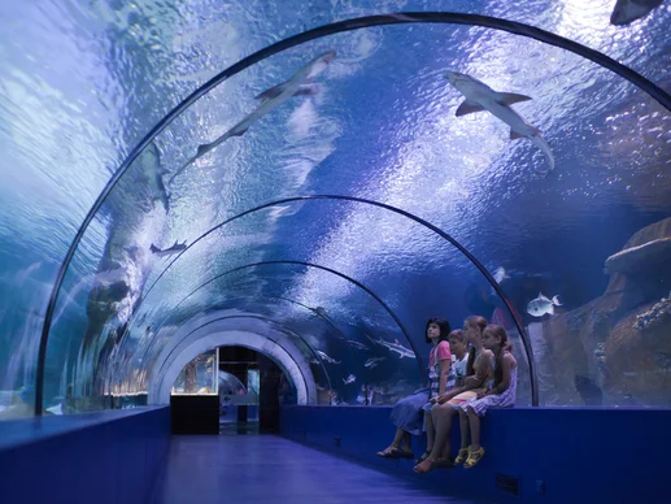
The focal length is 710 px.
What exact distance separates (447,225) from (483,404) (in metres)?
4.29

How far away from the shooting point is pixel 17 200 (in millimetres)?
5592

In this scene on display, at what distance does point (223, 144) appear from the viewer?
7794 mm

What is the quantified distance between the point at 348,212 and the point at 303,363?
16.2 meters

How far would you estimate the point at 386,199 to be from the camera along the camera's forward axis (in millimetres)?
10671

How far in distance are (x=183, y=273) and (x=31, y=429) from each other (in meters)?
10.9

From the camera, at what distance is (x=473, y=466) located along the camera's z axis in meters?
7.85

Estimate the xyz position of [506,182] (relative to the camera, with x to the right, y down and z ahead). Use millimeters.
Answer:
(2328, -944, 9631)

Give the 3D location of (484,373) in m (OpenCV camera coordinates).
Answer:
(1.59, 1.30, 7.56)

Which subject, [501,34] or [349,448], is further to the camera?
[349,448]

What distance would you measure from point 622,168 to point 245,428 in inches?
994

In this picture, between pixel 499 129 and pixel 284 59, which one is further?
pixel 499 129

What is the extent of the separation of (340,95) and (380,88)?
0.43 meters

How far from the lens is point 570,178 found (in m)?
9.22

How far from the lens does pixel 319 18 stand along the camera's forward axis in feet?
19.1

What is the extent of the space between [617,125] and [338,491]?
5288 mm

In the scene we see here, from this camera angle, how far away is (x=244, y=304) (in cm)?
2075

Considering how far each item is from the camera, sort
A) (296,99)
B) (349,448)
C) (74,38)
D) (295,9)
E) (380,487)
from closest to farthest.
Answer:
(74,38)
(295,9)
(296,99)
(380,487)
(349,448)

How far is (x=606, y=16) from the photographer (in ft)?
20.0

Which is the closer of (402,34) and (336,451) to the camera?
(402,34)

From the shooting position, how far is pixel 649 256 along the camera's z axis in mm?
10152

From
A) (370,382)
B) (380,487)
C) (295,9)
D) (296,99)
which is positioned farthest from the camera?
(370,382)

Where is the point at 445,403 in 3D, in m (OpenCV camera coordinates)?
(1.19, 1.63, 7.65)
